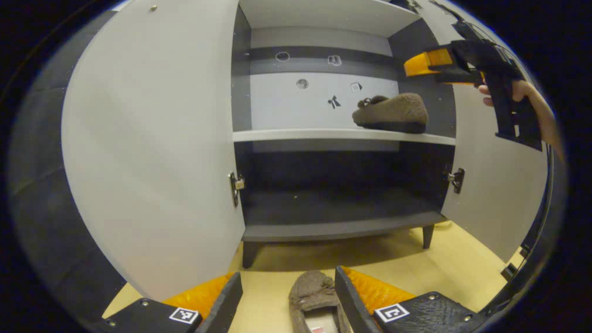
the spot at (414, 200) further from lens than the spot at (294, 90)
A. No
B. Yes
A. No
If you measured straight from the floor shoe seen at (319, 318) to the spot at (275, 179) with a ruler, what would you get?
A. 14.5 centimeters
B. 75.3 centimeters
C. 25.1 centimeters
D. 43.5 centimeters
D. 43.5 centimeters
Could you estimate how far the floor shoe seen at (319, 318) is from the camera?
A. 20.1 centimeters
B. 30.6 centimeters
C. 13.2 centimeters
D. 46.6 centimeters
A. 20.1 centimeters
